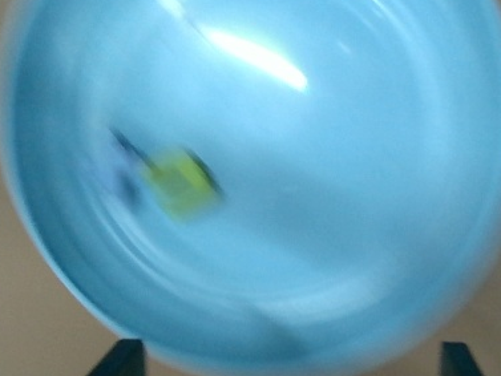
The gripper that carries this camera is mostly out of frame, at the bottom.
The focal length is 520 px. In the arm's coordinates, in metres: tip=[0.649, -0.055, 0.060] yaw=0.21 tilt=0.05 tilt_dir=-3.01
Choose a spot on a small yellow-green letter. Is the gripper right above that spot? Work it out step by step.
Small yellow-green letter: pixel (184, 182)
Going straight down, the gripper lands at: (305, 317)
Offset right in the image ≈ -0.050 m
Offset up in the image ≈ 0.057 m
Image right, in the arm's axes = (cos(yaw), sin(yaw)) = (cos(0.21), sin(0.21)) = (0.978, 0.208)
Image up, in the arm's axes = (-sin(yaw), cos(yaw)) = (-0.208, 0.978)
Move = offset right * image right + offset up * image up = -0.050 * (0.978, 0.208) + 0.057 * (-0.208, 0.978) = (-0.061, 0.045) m
Goal = tip + move = (0.649, -0.055) + (-0.061, 0.045) = (0.588, -0.010) m
Distance to move = sqrt((-0.061)^2 + 0.045^2) = 0.076 m
Lined up (within 0.02 m)? 0.076 >= 0.02, so no
